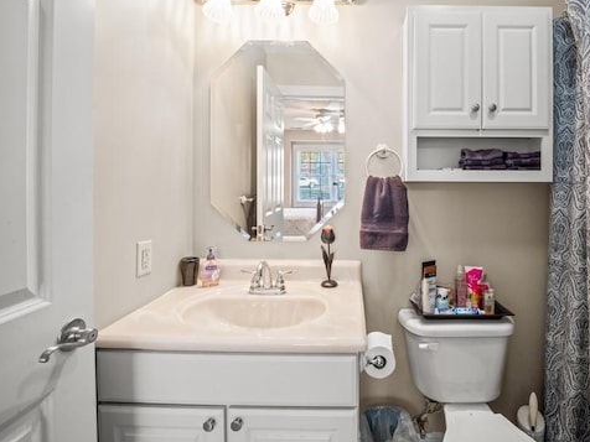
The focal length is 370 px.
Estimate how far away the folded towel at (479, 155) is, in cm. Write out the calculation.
Endpoints: (460, 154), (504, 154)
Actual size ≈ 18.0 cm
Size in the image = 504 − 460 = 44 px
Distance = focal length × actual size ÷ size in the image = 370 × 18.0 ÷ 44 = 151.4 cm
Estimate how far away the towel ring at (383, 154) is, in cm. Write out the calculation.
Endpoints: (365, 164), (403, 164)
Actual size ≈ 16.3 cm
Size in the image = 403 − 365 = 38 px
Distance = focal length × actual size ÷ size in the image = 370 × 16.3 ÷ 38 = 158.7 cm
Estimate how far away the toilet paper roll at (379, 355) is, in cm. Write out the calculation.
Endpoints: (379, 331), (379, 379)
Actual size ≈ 13.9 cm
Size in the image = 379 − 331 = 48 px
Distance = focal length × actual size ÷ size in the image = 370 × 13.9 ÷ 48 = 107.1 cm
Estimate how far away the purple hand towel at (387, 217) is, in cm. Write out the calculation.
Endpoints: (386, 176), (383, 251)
Actual size ≈ 29.5 cm
Size in the image = √((386 − 383)² + (251 − 176)²) = 75 px
Distance = focal length × actual size ÷ size in the image = 370 × 29.5 ÷ 75 = 145.5 cm
